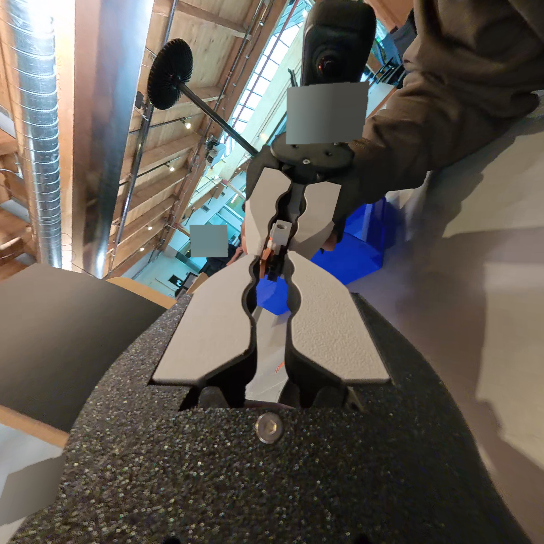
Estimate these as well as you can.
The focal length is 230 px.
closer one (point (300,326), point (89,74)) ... Point (300,326).
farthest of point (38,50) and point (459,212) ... Point (38,50).
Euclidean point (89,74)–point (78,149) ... 0.8 m.
